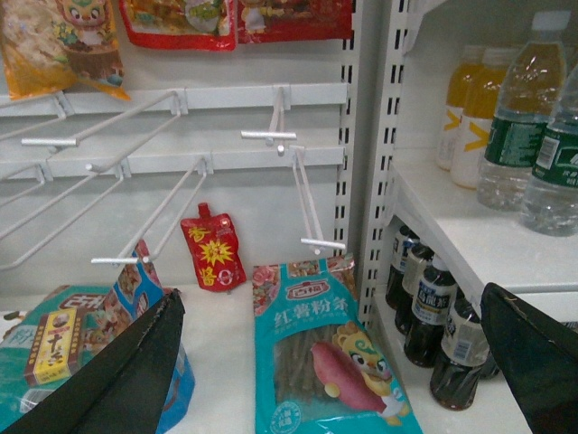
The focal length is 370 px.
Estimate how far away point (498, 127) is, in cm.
42.5
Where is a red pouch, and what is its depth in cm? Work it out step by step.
Location: (212, 258)
Opposite edges: (191, 254), (237, 240)
Apparent span = sqrt((237 - 191)^2 + (254 - 240)^2) = 48 px
Actual span ≈ 9.1 cm
Distance from the camera = focal length * actual span / apparent span = 370 * 9.1 / 48 = 70.1 cm
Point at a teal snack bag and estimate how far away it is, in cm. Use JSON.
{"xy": [326, 353], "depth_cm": 50.5}
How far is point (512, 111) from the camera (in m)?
0.408
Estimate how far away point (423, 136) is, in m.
0.616
